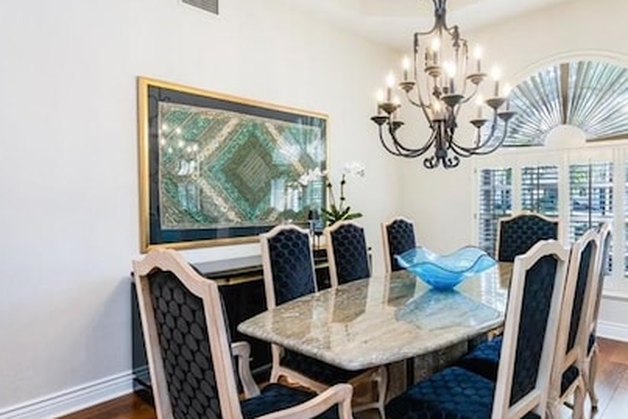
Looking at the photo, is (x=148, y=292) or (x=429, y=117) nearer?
(x=148, y=292)

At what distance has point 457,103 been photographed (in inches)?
85.4

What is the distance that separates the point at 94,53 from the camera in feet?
9.19

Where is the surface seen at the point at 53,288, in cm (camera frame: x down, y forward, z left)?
(46, 268, 150)

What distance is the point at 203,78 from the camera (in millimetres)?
3306

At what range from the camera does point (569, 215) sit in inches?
149

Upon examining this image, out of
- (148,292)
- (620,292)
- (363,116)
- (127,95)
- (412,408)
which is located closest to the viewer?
(148,292)

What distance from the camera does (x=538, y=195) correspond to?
3.97 meters

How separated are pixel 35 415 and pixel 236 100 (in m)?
2.40

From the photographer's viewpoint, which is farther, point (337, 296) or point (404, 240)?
point (404, 240)

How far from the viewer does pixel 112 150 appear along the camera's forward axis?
9.47 feet

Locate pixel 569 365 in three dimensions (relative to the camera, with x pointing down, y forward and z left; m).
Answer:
(0.72, 1.90, -1.19)

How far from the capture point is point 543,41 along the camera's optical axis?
12.8 ft

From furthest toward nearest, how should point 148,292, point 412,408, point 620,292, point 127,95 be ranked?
point 620,292 → point 127,95 → point 412,408 → point 148,292

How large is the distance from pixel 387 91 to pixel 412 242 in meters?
1.39

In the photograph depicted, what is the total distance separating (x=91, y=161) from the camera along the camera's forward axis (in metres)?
2.80

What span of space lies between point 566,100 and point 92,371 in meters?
4.36

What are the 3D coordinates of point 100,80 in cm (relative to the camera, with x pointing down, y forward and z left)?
(-81, 282, 131)

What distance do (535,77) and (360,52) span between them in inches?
70.5

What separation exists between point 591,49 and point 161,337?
4.10m

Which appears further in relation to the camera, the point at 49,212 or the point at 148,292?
the point at 49,212

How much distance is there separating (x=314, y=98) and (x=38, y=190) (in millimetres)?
2360

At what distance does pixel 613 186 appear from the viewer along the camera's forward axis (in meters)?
3.52
